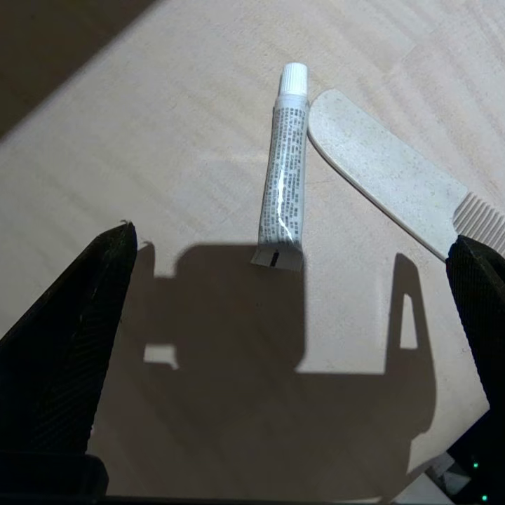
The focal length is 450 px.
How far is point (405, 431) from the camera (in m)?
0.16
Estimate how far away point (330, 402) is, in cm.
16.1
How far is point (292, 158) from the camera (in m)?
0.15
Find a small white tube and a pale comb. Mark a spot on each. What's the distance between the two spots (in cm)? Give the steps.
Small white tube: at (283, 169), depth ≈ 15.3 cm
Pale comb: at (480, 224), depth ≈ 16.3 cm
Difference in the image plane ≈ 7.4 cm
Depth difference = 16.3 - 15.3 = 1.0 cm
Straight-line distance = √(difference in the image plane² + depth difference²) = √(7.4² + 1.0²) = 7.5 cm
